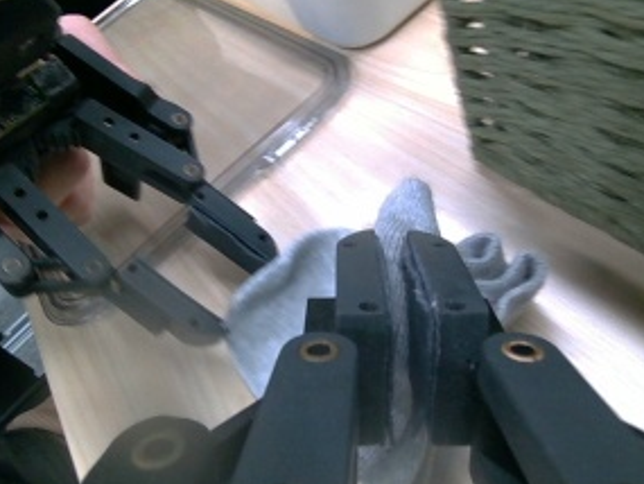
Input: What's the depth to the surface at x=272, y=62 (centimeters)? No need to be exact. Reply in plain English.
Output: The distance between the lens and the surface at x=272, y=62 is 30 centimeters.
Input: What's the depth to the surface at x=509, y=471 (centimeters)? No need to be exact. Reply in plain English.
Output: The distance between the lens and the surface at x=509, y=471 is 6 centimeters.
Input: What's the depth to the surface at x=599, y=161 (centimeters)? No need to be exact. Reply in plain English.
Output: The distance between the lens and the surface at x=599, y=161 is 14 centimeters.
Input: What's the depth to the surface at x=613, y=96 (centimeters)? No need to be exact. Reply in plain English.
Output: The distance between the lens and the surface at x=613, y=96 is 12 centimeters.
